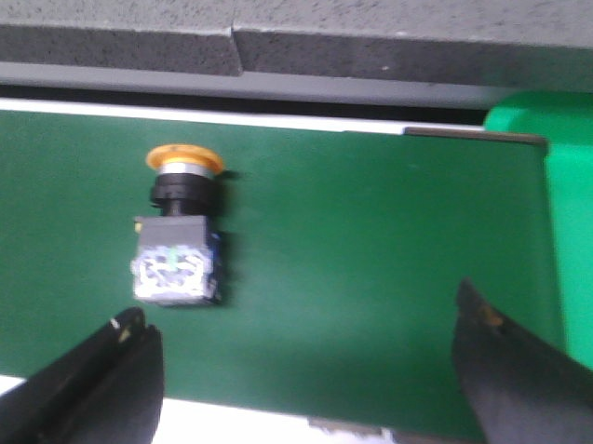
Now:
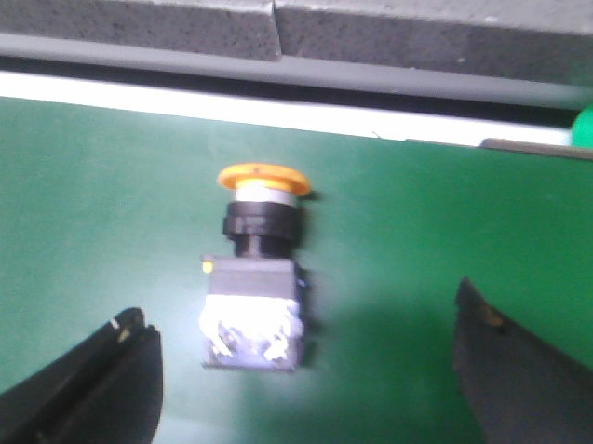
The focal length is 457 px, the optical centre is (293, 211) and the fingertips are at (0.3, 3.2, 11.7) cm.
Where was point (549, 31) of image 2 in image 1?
[447, 40]
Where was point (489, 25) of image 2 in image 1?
[401, 38]
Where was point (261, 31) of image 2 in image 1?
[223, 50]
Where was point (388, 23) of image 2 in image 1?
[324, 40]
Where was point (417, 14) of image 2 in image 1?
[345, 32]
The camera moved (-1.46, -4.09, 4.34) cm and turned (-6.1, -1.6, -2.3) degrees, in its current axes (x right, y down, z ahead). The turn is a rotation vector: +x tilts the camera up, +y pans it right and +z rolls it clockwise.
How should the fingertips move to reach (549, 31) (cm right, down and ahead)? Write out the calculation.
In image 1: (447, 40)
Lens distortion: small
Corrected for the turn = (447, 40) rotated by (6.1, 1.6, 2.3) degrees = (477, -13)
Parallax in x = 477 − 549 = -72 px
Pixels from centre = 477 − 293 = 184 px
Depth = (focal length × move right − pixels from centre × move ahead) ÷ parallax = (457 × (-1.46) − 184 × 4.34) ÷ (-72) = (-667.22 − 798.56) ÷ (-72) = -1465.78 ÷ (-72) = 20.4 cm
Right of the camera = (x − centre x) × depth ÷ focal length = (549 − 293) × 20.4 ÷ 457 = 11.4 cm
Down from the camera = (y − centre y) × depth ÷ focal length = (31 − 211) × 20.4 ÷ 457 = -8.0 cm
Offset = (right, down, depth) − fingertips = (11.4, -8.0, 20.4) − (0.3, 3.2, 11.7) = (11.1, -11.2, 8.7) cm
Would the fingertips close on that exact spot? no
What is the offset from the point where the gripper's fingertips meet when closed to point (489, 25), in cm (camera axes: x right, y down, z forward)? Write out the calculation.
In image 1: (401, 38)
Lens distortion: small
Corrected for the turn = (401, 38) rotated by (6.1, 1.6, 2.3) degrees = (428, -17)
Parallax in x = 428 − 489 = -61 px
Pixels from centre = 428 − 293 = 135 px
Depth = (focal length × move right − pixels from centre × move ahead) ÷ parallax = (457 × (-1.46) − 135 × 4.34) ÷ (-61) = (-667.22 − 585.9) ÷ (-61) = -1253.12 ÷ (-61) = 20.5 cm
Right of the camera ≈ 8.7 cm
Down from the camera ≈ -8.2 cm
Offset = (right, down, depth) − fingertips = (8.7, -8.2, 20.5) − (0.3, 3.2, 11.7) = (8.4, -11.4, 8.8) cm
Would the fingertips close on that exact spot? no
